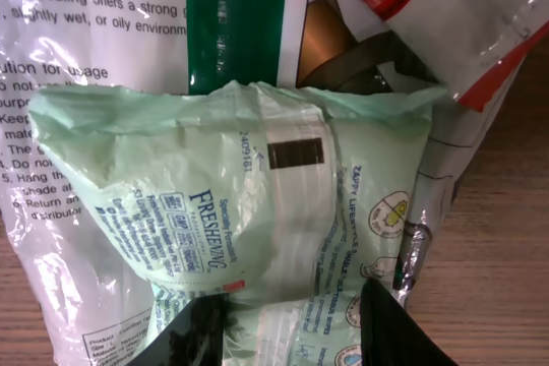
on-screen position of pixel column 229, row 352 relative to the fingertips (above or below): below
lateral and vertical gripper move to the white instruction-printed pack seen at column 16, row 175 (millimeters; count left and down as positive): (+67, -39)
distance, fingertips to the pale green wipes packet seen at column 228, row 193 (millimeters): 47
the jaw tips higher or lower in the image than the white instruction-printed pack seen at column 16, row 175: lower
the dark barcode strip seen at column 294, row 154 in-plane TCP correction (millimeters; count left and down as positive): (+0, -49)
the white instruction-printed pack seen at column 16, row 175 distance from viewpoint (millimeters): 79
